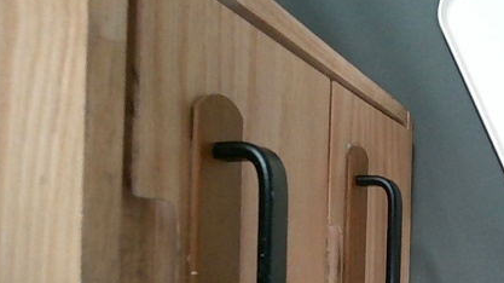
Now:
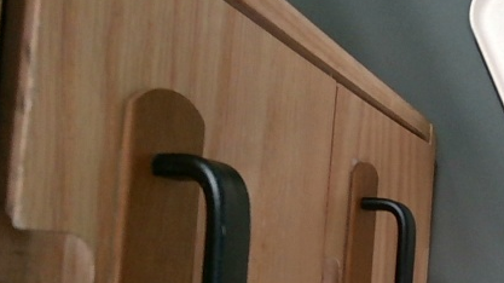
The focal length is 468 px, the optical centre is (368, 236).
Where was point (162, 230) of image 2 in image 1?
[219, 199]
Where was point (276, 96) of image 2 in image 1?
[288, 94]
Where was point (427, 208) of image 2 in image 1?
[407, 184]
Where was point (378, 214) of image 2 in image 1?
[370, 189]
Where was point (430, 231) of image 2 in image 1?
[411, 205]
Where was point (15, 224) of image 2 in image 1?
[134, 194]
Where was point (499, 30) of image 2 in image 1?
[464, 27]
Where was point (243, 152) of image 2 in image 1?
[267, 140]
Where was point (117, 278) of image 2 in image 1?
[194, 233]
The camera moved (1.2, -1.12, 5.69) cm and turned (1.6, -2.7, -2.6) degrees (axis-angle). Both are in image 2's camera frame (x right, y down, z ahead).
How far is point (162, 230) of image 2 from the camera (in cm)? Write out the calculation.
In image 1: (219, 199)
Lens distortion: small
Corrected for the turn = (219, 199) rotated by (-1.6, 2.7, 2.6) degrees = (245, 206)
Parallax in x = 245 − 162 = 83 px
Pixels from centre = 245 − 368 = -123 px
Depth = (focal length × move right − pixels from centre × move ahead) / parallax = (468 × 1.2 − (-123) × 5.69) / 83 = (561.6 − (-699.87)) / 83 = 1261.47 / 83 = 15.2 cm
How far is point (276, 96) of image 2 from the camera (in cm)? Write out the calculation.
In image 1: (288, 94)
Lens distortion: small
Corrected for the turn = (288, 94) rotated by (-1.6, 2.7, 2.6) degrees = (317, 106)
Parallax in x = 317 − 276 = 41 px
Pixels from centre = 317 − 368 = -51 px
Depth = (focal length × move right − pixels from centre × move ahead) / parallax = (468 × 1.2 − (-51) × 5.69) / 41 = (561.6 − (-290.19)) / 41 = 851.79 / 41 = 20.8 cm
